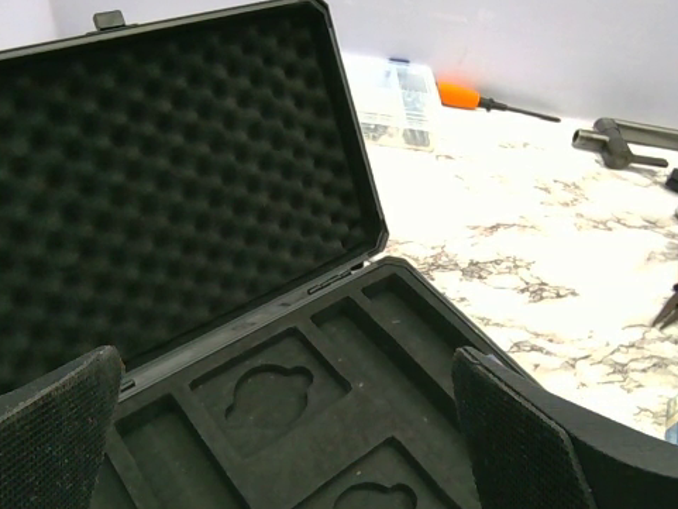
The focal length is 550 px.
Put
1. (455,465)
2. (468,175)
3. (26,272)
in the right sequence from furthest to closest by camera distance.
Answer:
(468,175) > (455,465) > (26,272)

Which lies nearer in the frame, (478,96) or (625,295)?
(625,295)

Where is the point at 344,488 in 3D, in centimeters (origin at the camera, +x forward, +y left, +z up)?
(33.6, -0.3, -14.6)

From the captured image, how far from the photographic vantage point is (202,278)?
15.72 inches

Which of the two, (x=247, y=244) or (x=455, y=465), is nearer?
(x=455, y=465)

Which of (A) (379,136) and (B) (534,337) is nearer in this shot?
(B) (534,337)

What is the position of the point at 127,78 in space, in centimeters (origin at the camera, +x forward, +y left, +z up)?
(36.0, 13.8, 11.5)

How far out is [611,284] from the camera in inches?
22.62

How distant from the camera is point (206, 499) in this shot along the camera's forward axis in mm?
319

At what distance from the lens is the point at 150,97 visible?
1.217 feet

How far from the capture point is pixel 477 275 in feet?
1.81

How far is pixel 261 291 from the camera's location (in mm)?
425

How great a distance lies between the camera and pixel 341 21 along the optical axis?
0.71m

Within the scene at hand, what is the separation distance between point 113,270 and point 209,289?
70mm

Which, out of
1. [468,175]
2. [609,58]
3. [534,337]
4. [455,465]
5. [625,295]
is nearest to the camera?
[455,465]

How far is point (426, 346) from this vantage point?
1.399 feet

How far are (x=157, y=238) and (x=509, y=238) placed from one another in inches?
14.83

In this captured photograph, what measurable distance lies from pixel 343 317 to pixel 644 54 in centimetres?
58.9

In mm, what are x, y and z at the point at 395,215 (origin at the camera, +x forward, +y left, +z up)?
(594, -59, 41)

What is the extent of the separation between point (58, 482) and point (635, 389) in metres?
0.50

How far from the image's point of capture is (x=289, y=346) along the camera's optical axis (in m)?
0.40

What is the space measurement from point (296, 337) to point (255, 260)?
2.68 inches

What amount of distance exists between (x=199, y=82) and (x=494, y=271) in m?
0.33
